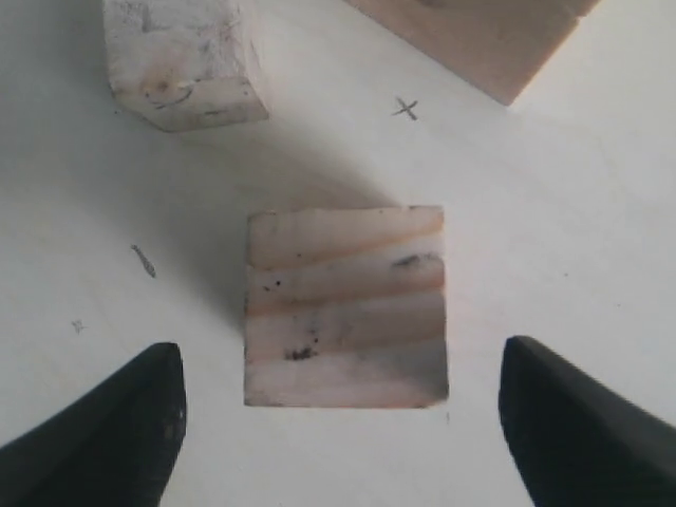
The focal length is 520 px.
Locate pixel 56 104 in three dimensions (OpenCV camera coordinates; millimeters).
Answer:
(-102, -47, 191)

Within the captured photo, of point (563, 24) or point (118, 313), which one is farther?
point (118, 313)

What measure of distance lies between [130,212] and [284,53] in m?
0.079

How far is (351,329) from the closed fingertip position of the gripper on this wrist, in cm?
1.3

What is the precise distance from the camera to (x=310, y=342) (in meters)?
0.128

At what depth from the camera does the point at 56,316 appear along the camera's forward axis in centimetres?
18.5

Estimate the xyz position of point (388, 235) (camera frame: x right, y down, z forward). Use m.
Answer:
(0.013, 0.000, 0.129)

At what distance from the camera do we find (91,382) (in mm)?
182

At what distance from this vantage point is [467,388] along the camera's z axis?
0.563 ft

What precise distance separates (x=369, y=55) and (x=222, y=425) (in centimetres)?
13.7

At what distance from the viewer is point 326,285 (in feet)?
0.423

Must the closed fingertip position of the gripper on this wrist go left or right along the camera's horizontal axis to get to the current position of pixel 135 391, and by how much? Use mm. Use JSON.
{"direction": "left", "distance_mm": 38}

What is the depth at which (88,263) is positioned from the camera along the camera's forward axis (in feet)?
0.609

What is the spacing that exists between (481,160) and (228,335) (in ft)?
0.345

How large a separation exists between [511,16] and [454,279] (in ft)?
0.270

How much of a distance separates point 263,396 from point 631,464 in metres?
0.081

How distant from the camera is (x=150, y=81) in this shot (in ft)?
0.484

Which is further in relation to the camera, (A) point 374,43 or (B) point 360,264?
(A) point 374,43

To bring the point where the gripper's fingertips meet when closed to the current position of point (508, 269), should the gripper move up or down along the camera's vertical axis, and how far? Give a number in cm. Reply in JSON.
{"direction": "up", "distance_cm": 2.2}

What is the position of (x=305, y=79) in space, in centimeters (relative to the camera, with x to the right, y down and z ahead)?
(-1.1, -5.4, 18.4)

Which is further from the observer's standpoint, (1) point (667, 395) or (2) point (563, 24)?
(1) point (667, 395)

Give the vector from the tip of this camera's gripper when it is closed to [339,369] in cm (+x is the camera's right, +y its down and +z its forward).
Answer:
(-0.1, -0.1, 0.7)

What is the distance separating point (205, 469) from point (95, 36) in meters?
0.158

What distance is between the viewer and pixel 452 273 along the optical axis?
17.5cm

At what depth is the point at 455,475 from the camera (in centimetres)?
17.0
